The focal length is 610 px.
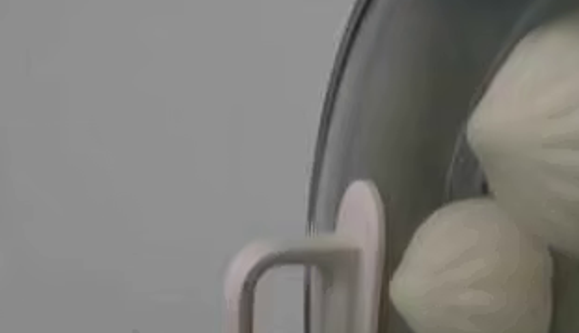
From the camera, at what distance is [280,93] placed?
51.8 cm

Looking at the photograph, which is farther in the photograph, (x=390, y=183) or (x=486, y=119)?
(x=390, y=183)

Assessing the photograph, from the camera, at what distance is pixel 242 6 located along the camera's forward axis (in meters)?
0.510

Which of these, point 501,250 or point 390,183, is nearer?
point 501,250

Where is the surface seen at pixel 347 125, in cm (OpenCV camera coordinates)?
(2.7, -1.9, 30.7)

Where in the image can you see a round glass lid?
(390,106)

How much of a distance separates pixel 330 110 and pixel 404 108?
3.6 centimetres

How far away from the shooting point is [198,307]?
514 mm

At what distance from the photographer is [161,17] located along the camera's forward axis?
49.7cm

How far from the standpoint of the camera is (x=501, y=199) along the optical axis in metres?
0.223

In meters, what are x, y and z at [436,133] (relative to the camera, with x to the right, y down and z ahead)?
(0.066, -0.015, 0.297)

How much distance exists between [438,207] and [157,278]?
27.9cm

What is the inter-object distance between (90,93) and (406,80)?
295 millimetres

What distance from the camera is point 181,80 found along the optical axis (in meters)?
0.504

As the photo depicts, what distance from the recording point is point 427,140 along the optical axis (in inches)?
11.79

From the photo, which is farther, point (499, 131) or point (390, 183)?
point (390, 183)

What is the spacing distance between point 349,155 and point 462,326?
9.7 centimetres

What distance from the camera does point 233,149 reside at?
0.515 metres
